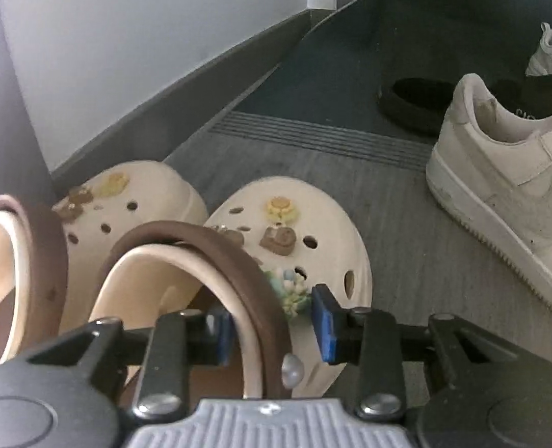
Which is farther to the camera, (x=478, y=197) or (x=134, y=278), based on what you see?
(x=478, y=197)

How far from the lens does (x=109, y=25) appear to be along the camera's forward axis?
0.285 metres

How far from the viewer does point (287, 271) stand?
180mm

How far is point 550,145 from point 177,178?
26.3 cm

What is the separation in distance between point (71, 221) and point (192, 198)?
89 mm

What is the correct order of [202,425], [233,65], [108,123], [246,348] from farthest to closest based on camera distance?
[233,65] → [108,123] → [246,348] → [202,425]

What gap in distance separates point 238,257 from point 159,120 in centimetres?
28.9

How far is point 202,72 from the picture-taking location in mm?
431

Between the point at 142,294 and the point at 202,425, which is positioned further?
the point at 142,294

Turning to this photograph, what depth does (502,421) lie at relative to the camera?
0.048 m

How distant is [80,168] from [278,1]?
0.493 metres

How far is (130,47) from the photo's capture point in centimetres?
32.0

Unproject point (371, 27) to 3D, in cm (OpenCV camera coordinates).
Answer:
(20.4, -41.5, 71.2)

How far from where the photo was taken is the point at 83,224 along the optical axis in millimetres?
200

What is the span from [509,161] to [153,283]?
0.245 meters

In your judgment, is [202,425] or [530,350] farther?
[530,350]

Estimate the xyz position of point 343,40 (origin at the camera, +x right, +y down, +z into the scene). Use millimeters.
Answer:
(135, -362, 684)

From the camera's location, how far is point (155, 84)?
1.218ft

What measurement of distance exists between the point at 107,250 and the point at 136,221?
2.8 centimetres

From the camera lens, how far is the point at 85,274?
18.4cm

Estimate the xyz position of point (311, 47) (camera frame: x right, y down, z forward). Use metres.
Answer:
(0.066, -0.331, 0.656)

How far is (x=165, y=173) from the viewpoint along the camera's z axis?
25.6cm

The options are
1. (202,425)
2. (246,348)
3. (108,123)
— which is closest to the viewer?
(202,425)
